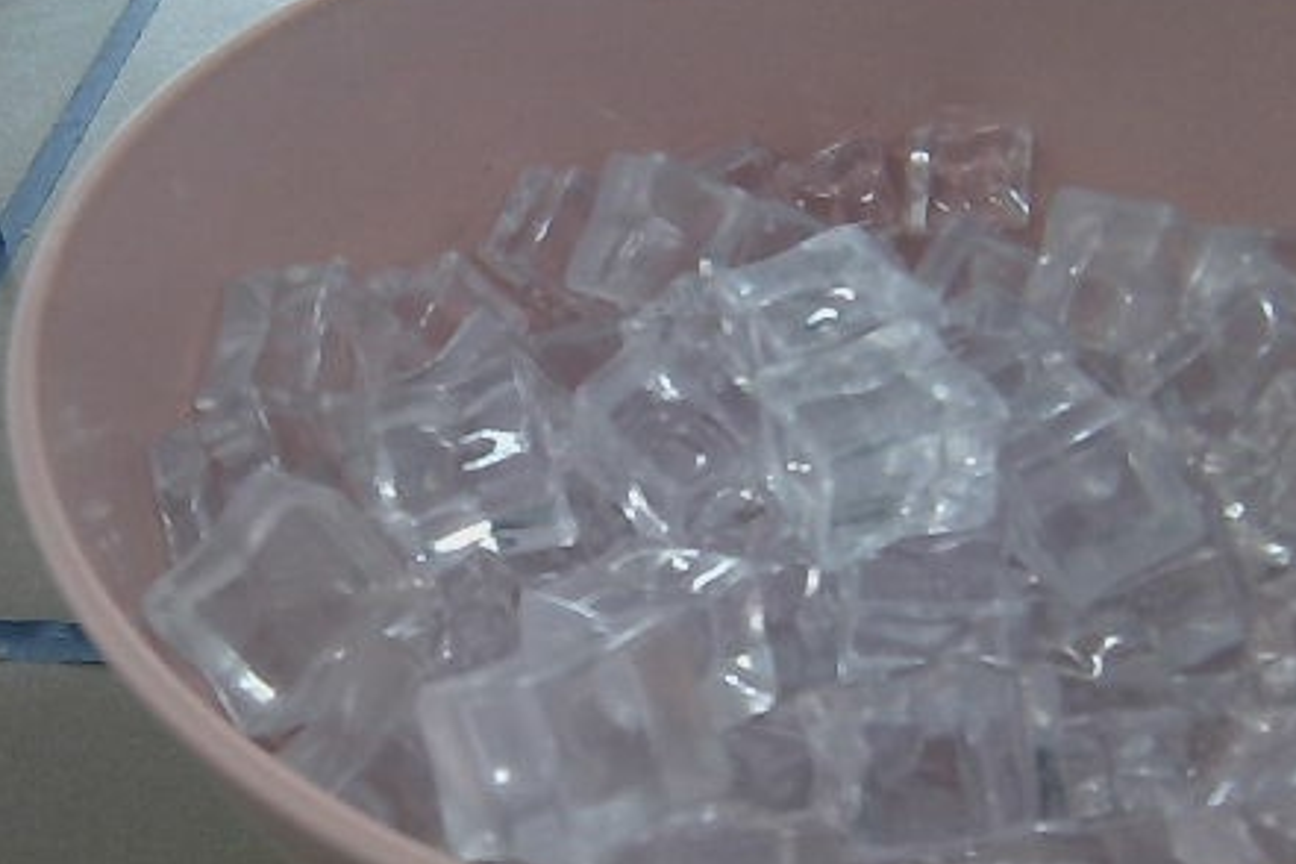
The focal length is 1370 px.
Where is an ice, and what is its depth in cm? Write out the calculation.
Location: (292, 577)
Edges: (203, 678), (356, 516)
Size in the image = √((356 − 203)² + (678 − 516)²) = 223 px
Physical size ≈ 2.8 cm
Distance from the camera = focal length × physical size / size in the image = 1370 × 2.8 / 223 = 17.2 cm
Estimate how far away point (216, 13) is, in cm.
42.7
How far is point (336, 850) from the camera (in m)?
0.112
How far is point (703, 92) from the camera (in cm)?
24.2
